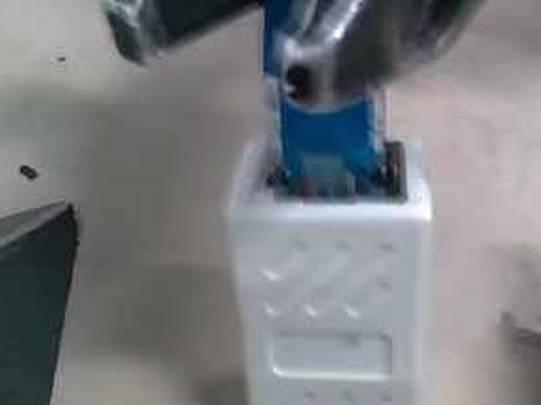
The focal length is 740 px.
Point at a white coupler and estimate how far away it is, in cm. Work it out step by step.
Position in the image: (333, 300)
Edges: (238, 306), (426, 306)
Span in the image = 426 - 238 = 188 px
Real span ~ 2.1 cm
Distance = focal length * real span / span in the image = 740 * 2.1 / 188 = 8.3 cm
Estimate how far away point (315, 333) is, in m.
0.082
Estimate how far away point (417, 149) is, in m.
0.085
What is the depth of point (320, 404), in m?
0.085
